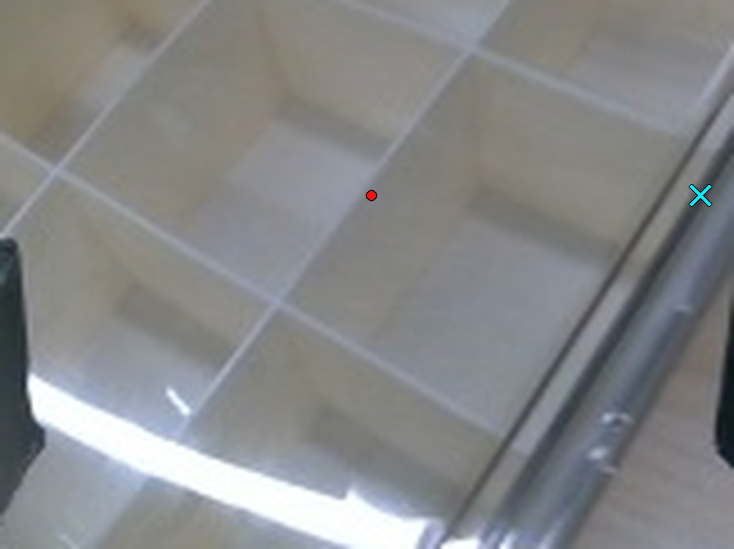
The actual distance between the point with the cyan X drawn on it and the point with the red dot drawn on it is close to 7cm.
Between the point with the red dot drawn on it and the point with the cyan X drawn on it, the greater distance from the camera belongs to the point with the red dot drawn on it.
